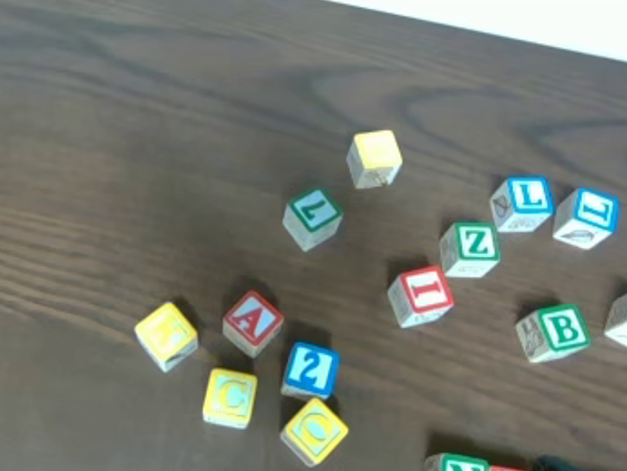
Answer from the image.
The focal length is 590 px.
If the photo were rotated 180 degrees, which side of the block @ column 589, row 209 would the yellow cube @ column 232, row 384 be on, left or right? Answer in JSON.
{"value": "right"}
Does the yellow cube @ column 232, row 384 sit sideways between the block @ column 589, row 209 and the image's right edge? Answer in JSON.
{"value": "no"}
